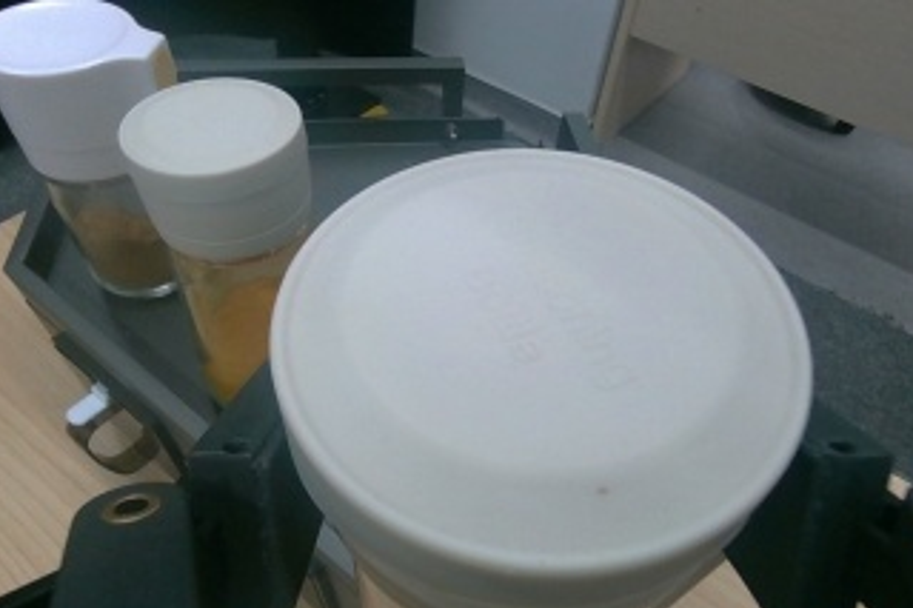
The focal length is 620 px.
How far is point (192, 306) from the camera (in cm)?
22.1
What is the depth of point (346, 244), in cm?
7.3
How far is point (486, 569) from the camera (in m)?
0.052
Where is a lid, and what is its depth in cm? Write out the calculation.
Pixel: (67, 58)
Edges: (9, 121), (161, 36)
Apparent size = √((161 − 9)² + (121 − 36)²) = 174 px
Actual size ≈ 6.2 cm
Depth = focal length × actual size ÷ apparent size = 620 × 6.2 ÷ 174 = 22.1 cm
